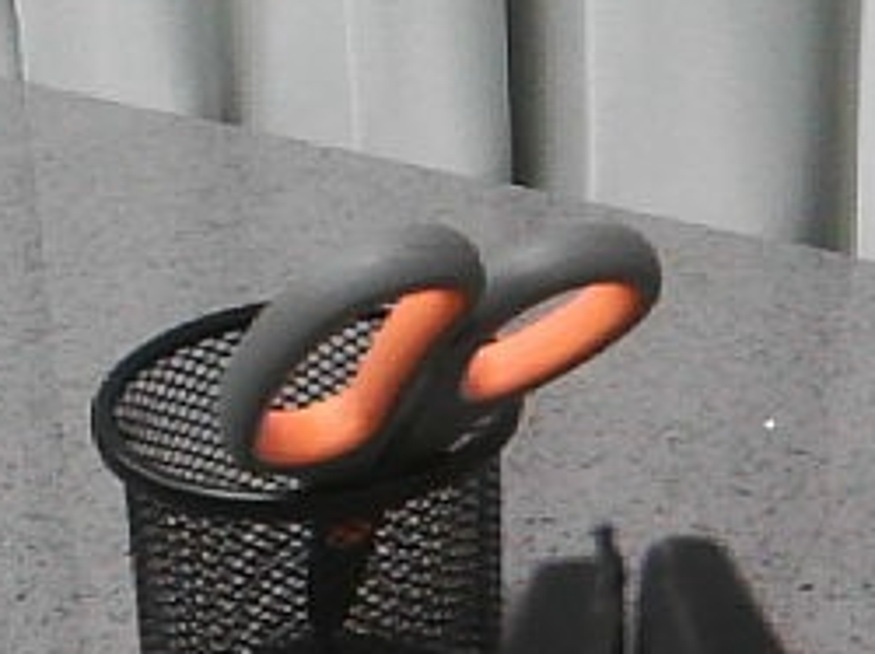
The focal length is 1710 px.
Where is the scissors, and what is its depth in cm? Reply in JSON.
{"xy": [463, 344], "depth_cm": 31.2}
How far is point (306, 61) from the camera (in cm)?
78.7
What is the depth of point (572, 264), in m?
0.312
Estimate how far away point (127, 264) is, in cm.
64.9
